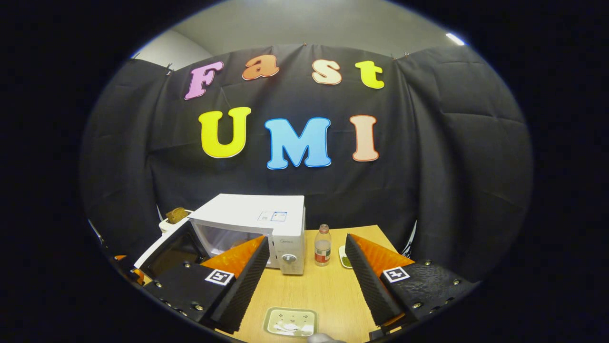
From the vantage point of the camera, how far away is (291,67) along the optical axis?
69.9cm

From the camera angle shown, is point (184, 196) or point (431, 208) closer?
point (431, 208)

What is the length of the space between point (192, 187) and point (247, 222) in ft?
2.106

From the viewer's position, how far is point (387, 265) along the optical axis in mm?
75

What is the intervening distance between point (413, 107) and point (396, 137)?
28.3cm

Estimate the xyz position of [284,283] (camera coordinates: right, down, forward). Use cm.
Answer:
(-7.3, 42.5, 39.1)

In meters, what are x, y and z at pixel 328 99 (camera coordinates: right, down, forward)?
(0.128, -0.481, 0.754)

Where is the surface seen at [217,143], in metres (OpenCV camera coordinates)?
(-0.505, -0.202, 0.754)

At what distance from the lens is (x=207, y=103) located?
2.286 ft

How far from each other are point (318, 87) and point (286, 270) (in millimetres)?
1002

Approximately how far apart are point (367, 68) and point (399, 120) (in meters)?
0.463

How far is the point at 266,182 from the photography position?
2.684 feet

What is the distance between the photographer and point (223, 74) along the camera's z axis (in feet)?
2.185

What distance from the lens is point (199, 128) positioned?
28.39 inches

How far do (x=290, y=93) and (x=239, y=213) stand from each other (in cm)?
73.2

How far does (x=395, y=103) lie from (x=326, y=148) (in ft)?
1.951

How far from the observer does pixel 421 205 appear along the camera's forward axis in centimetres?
66.3

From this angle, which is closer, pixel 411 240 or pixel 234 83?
pixel 234 83

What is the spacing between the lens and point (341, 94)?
75.0 cm

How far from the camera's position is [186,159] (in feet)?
2.377
